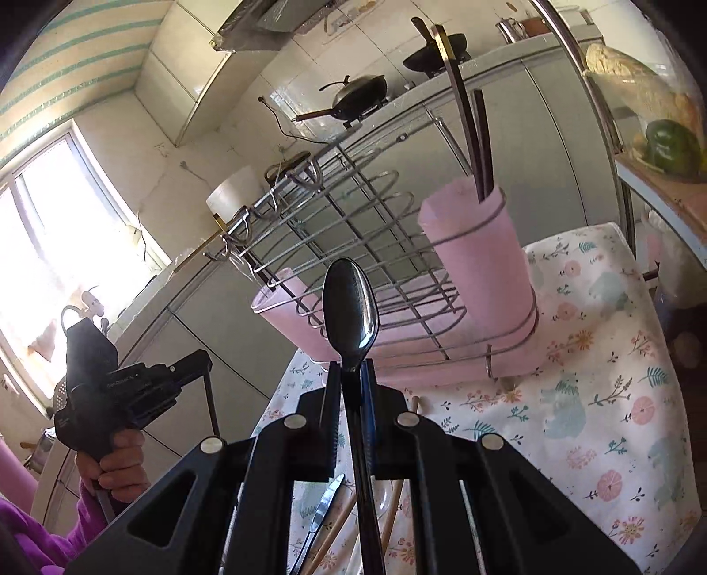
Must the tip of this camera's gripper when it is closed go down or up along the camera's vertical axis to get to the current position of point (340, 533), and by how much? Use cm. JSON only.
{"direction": "down", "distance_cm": 17.8}

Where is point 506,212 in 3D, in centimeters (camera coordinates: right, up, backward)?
(9.5, 5.4, -14.2)

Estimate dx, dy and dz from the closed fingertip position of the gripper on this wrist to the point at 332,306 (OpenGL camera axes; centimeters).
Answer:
(-1.1, 3.4, -0.7)

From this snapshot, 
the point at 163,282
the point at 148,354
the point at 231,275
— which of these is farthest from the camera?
the point at 163,282

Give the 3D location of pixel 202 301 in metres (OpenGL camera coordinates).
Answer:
(-0.505, -0.001, -0.823)

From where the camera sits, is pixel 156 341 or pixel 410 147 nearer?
pixel 156 341

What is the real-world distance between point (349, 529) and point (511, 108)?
104.1 centimetres

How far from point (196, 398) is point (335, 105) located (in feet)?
4.142

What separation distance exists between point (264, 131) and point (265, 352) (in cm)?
144.2

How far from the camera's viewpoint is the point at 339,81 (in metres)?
1.135

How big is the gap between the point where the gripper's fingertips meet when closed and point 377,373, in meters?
0.165

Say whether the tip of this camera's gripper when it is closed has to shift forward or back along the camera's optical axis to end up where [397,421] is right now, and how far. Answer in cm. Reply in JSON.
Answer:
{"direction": "back", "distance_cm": 5.1}

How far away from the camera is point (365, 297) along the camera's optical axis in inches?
5.11

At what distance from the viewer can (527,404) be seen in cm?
18.3

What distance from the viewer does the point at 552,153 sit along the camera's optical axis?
622 mm

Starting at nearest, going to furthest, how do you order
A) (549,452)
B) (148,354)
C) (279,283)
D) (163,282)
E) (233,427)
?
1. (549,452)
2. (279,283)
3. (148,354)
4. (233,427)
5. (163,282)

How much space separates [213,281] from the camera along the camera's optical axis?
2.854 ft

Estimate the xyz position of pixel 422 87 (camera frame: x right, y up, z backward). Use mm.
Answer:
(225, 679, -648)

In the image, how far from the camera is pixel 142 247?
43.10 inches

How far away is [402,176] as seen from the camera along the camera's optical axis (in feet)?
3.007

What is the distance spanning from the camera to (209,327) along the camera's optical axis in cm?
82.5

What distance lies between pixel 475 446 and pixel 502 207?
0.429ft

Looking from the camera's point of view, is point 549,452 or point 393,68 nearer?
point 549,452

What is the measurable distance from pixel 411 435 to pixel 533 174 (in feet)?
3.261

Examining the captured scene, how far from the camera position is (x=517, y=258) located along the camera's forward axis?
0.154 m

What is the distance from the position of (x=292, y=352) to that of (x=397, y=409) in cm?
101.6

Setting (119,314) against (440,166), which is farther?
(119,314)
